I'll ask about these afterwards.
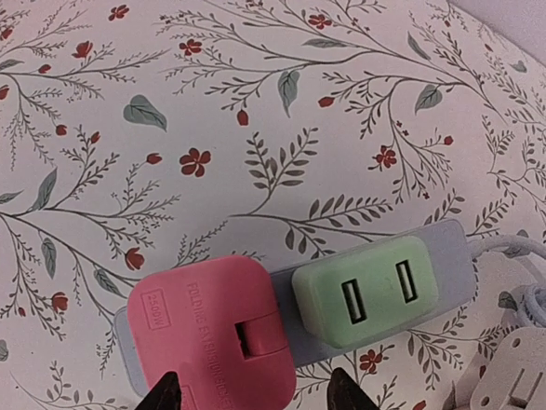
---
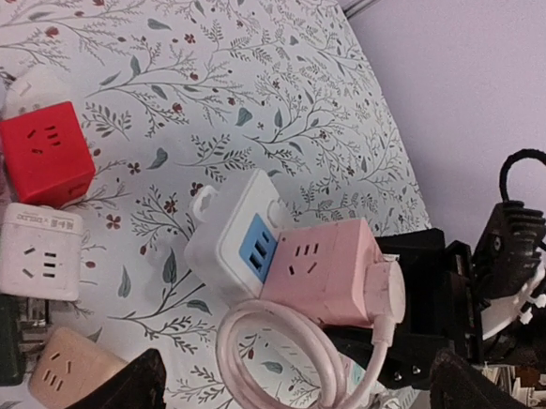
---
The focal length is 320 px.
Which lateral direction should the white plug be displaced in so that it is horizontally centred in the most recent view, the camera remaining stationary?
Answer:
right
